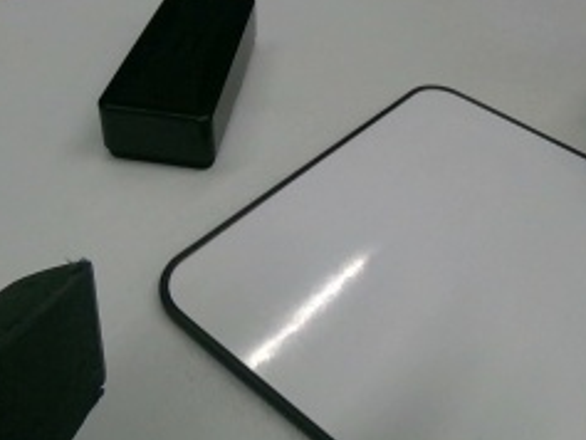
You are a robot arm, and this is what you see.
Would you say the spot at (x=297, y=50) or the whiteboard seen at (x=446, y=292) is farther from the camera?
Answer: The spot at (x=297, y=50) sits farther back.
Determine whether the spot at (x=384, y=317) is positioned at a distance of less than 13 cm from the camera.
Answer: nope
Is it the spot at (x=28, y=233) or the spot at (x=226, y=374) that's farther from the camera?
Answer: The spot at (x=28, y=233), I'd say.
Using depth, how far is the spot at (x=189, y=236) from the whiteboard seen at (x=446, y=292)?
Answer: That's roughly 10.5 cm.
how far away is the spot at (x=468, y=97) from the camera in this shot
Answer: The spot at (x=468, y=97) sits about 30.2 cm away.
Tell me the distance from the viewpoint to the spot at (x=43, y=179).
Answer: 23.7 cm.
